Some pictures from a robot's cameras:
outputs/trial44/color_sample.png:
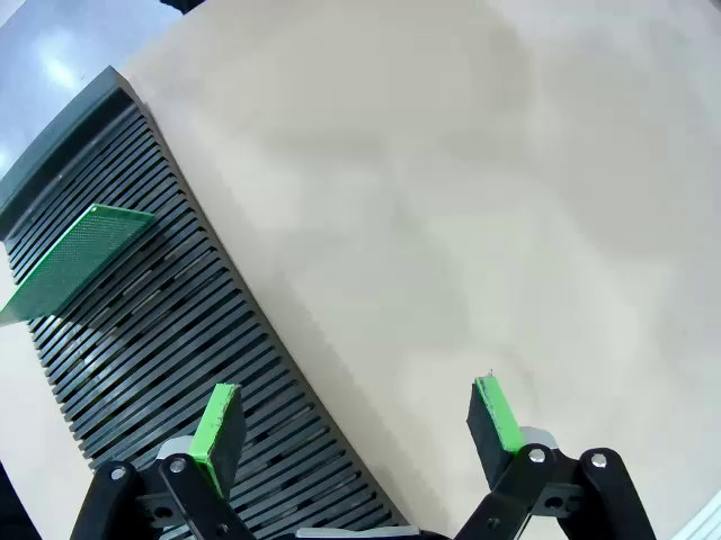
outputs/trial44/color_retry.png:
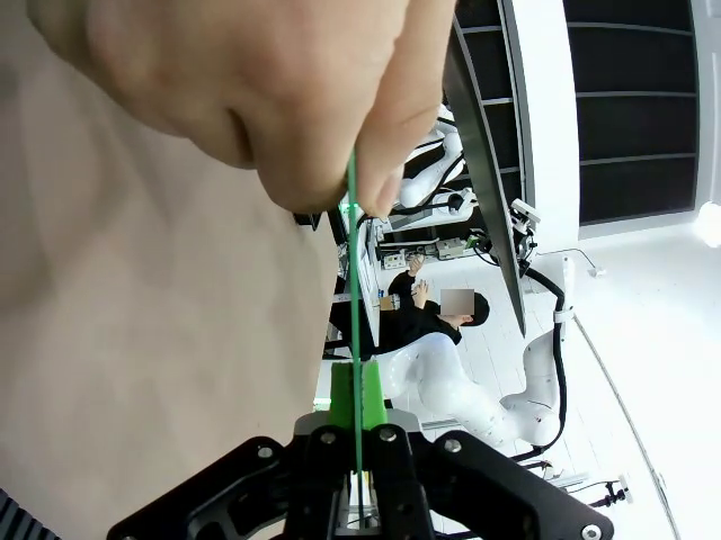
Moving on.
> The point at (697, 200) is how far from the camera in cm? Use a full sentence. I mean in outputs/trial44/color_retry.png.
From where the picture was taken, the point at (697, 200) is about 449.9 cm away.
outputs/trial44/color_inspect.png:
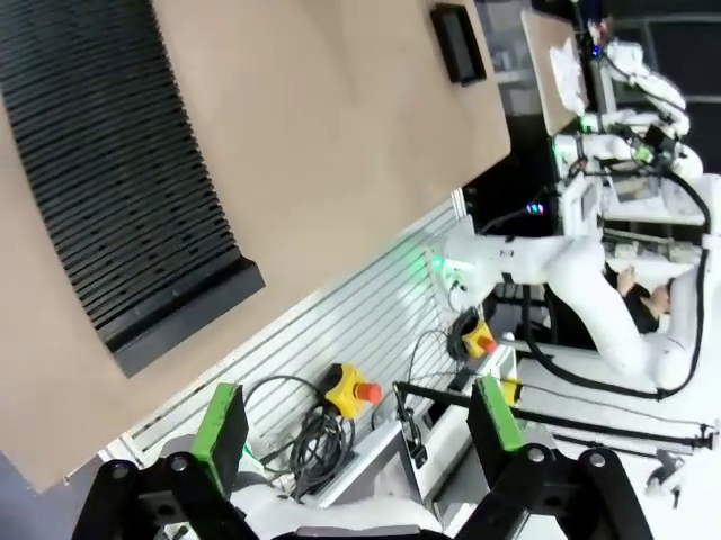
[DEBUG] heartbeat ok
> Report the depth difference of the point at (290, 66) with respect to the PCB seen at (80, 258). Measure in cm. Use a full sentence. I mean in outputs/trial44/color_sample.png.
Seen from the camera, the point at (290, 66) lies further off than the PCB seen at (80, 258) by about 6.2 cm.
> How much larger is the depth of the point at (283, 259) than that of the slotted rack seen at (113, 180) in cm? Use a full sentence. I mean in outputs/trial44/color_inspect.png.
Along the optical axis, the point at (283, 259) is offset behind the slotted rack seen at (113, 180) by 18.5 cm.
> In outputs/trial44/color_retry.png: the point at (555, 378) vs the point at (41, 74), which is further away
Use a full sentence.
Looking at the point at (555, 378) and the point at (41, 74), the one further back is the point at (555, 378).
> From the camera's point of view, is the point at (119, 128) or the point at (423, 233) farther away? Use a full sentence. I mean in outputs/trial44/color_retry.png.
Between the point at (119, 128) and the point at (423, 233), the one that lies farther from the camera is the point at (423, 233).
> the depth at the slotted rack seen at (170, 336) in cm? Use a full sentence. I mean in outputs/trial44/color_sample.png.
The slotted rack seen at (170, 336) has a depth from the camera of 23.5 cm.
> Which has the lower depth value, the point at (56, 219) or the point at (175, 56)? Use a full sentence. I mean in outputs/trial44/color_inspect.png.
Of the two, the point at (56, 219) and the point at (175, 56), the one nearest the camera is the point at (56, 219).
